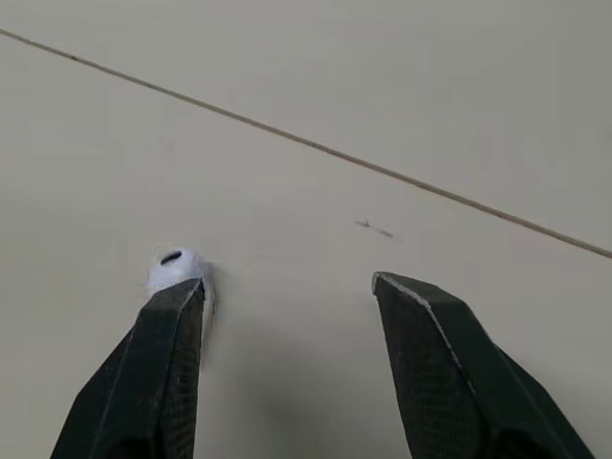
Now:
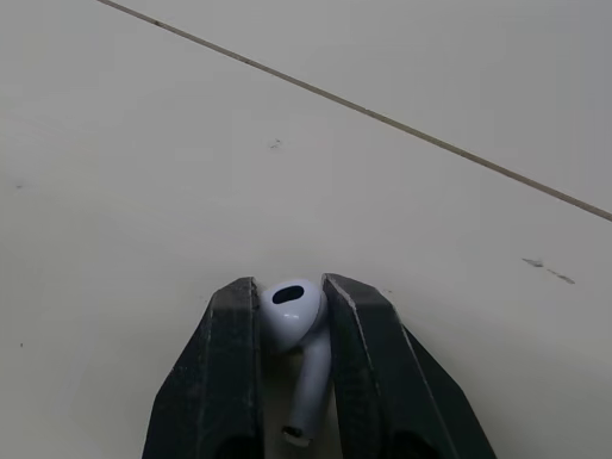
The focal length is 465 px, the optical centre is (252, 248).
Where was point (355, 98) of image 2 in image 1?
[251, 108]
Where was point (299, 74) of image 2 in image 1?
[207, 93]
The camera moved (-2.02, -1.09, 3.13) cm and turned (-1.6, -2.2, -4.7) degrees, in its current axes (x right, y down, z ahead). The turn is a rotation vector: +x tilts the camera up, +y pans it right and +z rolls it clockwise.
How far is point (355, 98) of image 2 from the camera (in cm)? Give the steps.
Same point in image 1: (251, 108)
Lens distortion: small
Without the rotation = (251, 108) rotated by (1.6, 2.2, 4.7) degrees = (281, 95)
Disparity in x = 281 - 355 = -74 px
Pixels from centre = 281 - 252 = 29 px
Depth = (focal length * move right - pixels from centre * move ahead) / disparity = (465 * (-2.02) - 29 * 3.13) / (-74) = (-939.3 - 90.77) / (-74) = -1030.07 / (-74) = 13.9 cm
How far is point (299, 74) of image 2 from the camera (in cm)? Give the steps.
Same point in image 1: (207, 93)
Lens distortion: small
Without the rotation = (207, 93) rotated by (1.6, 2.2, 4.7) degrees = (238, 76)
Disparity in x = 238 - 299 = -61 px
Pixels from centre = 238 - 252 = -14 px
Depth = (focal length * move right - pixels from centre * move ahead) / disparity = (465 * (-2.02) - (-14) * 3.13) / (-61) = (-939.3 - (-43.82)) / (-61) = -895.48 / (-61) = 14.7 cm
